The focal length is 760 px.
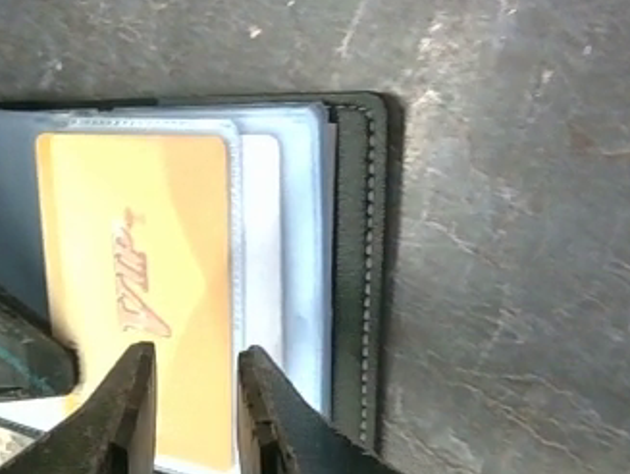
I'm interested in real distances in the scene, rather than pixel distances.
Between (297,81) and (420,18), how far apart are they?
1.21 inches

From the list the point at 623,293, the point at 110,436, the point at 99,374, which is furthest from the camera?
the point at 99,374

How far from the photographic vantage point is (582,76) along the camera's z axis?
0.15 meters

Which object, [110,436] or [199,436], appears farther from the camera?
[199,436]

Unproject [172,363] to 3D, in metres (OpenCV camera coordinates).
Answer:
(-0.036, 0.032, 0.188)

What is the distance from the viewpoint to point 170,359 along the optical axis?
0.19 m

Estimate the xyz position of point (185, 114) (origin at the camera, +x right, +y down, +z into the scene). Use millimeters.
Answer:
(-30, -28, 175)

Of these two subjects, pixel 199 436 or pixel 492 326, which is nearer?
pixel 492 326

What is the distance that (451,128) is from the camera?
164 mm

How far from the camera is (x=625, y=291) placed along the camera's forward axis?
0.15m

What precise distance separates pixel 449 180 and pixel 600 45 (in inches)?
1.46

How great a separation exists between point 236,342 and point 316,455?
92 mm

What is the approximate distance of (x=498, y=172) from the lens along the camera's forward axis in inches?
6.33

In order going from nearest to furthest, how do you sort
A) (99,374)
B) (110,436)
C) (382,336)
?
(110,436) < (382,336) < (99,374)

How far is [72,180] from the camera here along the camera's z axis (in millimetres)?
188

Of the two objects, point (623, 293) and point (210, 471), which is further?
point (210, 471)

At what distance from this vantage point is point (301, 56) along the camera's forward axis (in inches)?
6.92

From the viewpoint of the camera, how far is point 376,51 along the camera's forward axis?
0.552 feet

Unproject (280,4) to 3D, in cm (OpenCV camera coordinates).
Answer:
(-0.8, -5.3, 17.7)

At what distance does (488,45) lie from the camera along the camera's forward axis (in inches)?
6.25

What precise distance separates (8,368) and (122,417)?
4.06 inches

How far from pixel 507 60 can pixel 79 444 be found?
0.368 feet

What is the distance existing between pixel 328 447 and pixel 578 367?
83 mm
